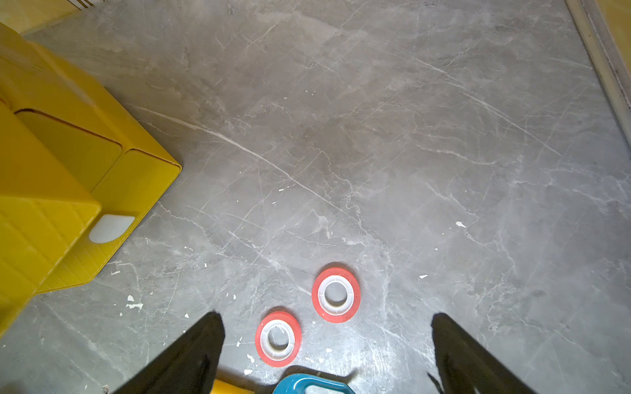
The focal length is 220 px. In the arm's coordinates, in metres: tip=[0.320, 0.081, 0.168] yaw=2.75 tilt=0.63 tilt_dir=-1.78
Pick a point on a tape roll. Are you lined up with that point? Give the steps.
Tape roll: at (336, 314)
Going straight down, the gripper lands at: (342, 270)
Gap right in the image ≈ -0.007 m
Gap up in the image ≈ -0.044 m
Image right, in the arm's axes = (cos(yaw), sin(yaw)) = (cos(2.75), sin(2.75)) = (-0.924, 0.382)
Image up, in the arm's axes = (-sin(yaw), cos(yaw)) = (-0.382, -0.924)
Move = gap right · image right + gap up · image up = -0.007 · (-0.924, 0.382) + (-0.044) · (-0.382, -0.924) = (0.023, 0.038) m
New position = tip + move = (0.320, 0.081) + (0.023, 0.038) = (0.343, 0.119) m
Length of the move = √(0.023² + 0.038²) = 0.044 m
Lined up (within 0.02 m)? 0.044 ≥ 0.02, so no
